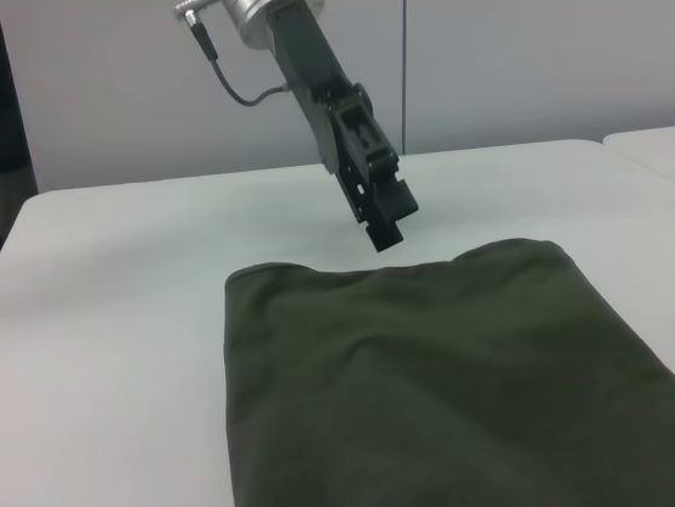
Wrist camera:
The distance between the camera and the point at <324, 327> comes out to 45.2 centimetres.
Comparing the point at <481, 484> and the point at <545, 276>, the more distant object is the point at <545, 276>.
The distance from the camera to the point at <9, 299> minus the distance to the point at <484, 425> comes out to 15.3 centimetres.
The camera is separated from the point at <102, 414> by 39.6 centimetres.
From the lens, the point at <441, 92> is about 80.9 centimetres away.
The vector from the point at <481, 484> to the point at <324, 327> has a length of 15.2 centimetres.
